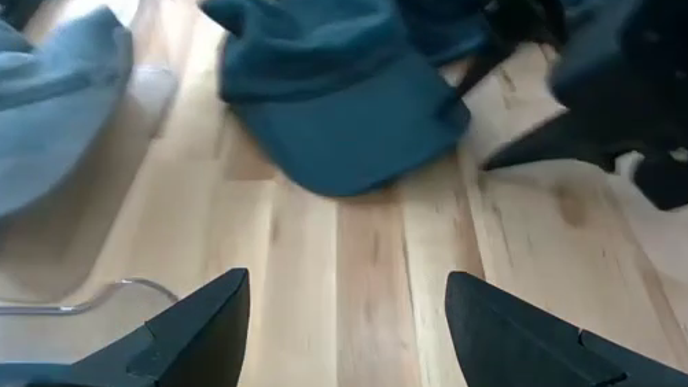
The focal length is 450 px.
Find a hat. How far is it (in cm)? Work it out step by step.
Location: (345, 103)
Edges: (248, 127), (403, 23)
Apparent size = √((403 − 248)² + (127 − 23)²) = 187 px
True size ≈ 13.5 cm
Distance from the camera = focal length × true size / apparent size = 450 × 13.5 / 187 = 32.5 cm
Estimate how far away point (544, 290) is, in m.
0.258
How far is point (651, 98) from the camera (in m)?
0.174
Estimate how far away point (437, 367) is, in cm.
23.6
